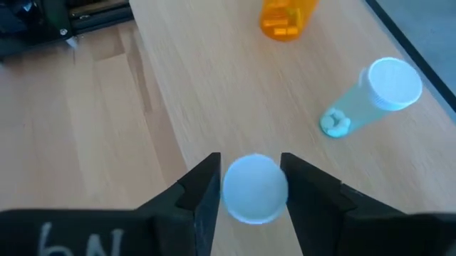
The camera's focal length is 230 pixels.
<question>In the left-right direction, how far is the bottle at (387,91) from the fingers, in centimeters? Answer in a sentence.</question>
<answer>The lateral move that lines the hand up with the bottle at (387,91) is 6.7cm to the right.</answer>
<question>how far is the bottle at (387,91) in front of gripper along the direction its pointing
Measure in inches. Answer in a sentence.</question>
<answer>Depth-wise, along the approach, the bottle at (387,91) lies in front of the fingers by 0.6in.</answer>
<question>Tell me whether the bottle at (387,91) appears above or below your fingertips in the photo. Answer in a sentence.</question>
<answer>The bottle at (387,91) appears above the fingertips in the photo.</answer>
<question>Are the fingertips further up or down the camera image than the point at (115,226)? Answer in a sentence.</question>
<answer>The fingertips are further up in the camera image.</answer>
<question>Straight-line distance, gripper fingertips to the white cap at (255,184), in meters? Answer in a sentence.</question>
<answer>The distance separating the white cap at (255,184) from the fingertips is 0.020m.</answer>
